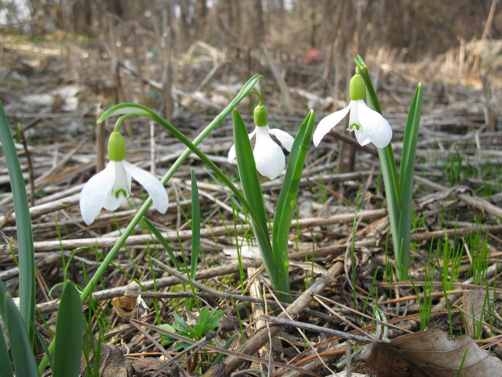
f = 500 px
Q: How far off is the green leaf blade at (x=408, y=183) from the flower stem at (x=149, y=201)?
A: About 4.8 in.
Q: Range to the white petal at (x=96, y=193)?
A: About 6.7 in.
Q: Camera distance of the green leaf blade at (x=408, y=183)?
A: About 9.3 in.
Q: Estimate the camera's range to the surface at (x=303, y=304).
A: About 8.8 in.
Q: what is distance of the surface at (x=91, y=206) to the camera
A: About 6.6 in.
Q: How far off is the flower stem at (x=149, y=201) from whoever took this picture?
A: About 7.5 in.
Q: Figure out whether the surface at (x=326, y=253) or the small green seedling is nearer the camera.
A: The small green seedling.
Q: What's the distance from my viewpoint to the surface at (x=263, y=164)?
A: About 8.0 in.
